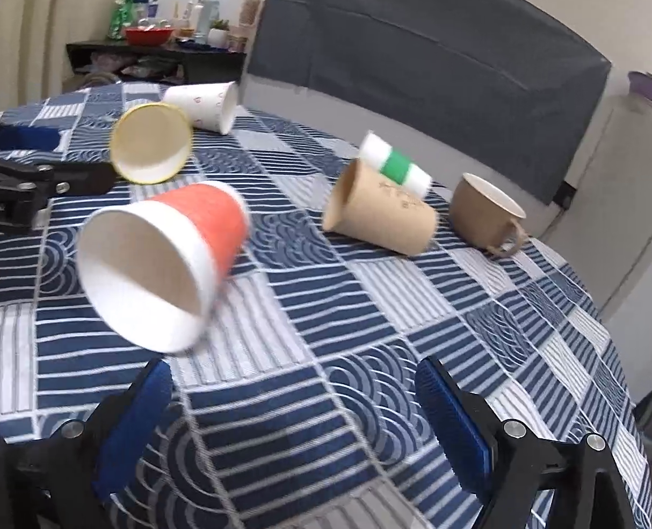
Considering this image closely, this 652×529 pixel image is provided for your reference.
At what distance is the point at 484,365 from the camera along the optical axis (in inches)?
8.93

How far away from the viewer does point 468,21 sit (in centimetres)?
73.8

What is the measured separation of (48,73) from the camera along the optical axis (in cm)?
70.9

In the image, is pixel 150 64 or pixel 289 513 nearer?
pixel 289 513

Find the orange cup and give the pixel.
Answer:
[166, 258]

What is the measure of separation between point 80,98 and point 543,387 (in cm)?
75.0

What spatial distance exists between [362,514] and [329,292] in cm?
14.7

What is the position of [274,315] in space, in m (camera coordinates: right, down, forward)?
(-0.031, 0.031, 0.196)

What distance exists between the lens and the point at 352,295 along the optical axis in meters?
0.236

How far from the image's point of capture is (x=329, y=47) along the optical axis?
89.9 cm

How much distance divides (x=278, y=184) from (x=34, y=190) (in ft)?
0.873

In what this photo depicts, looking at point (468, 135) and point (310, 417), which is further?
point (468, 135)

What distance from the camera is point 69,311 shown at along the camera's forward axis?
14.0 cm

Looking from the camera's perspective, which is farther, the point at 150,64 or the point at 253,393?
the point at 150,64

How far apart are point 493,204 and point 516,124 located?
0.766 meters

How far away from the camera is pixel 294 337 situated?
0.188m

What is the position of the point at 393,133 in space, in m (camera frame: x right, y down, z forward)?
(0.227, -0.423, 0.998)

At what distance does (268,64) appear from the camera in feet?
3.217
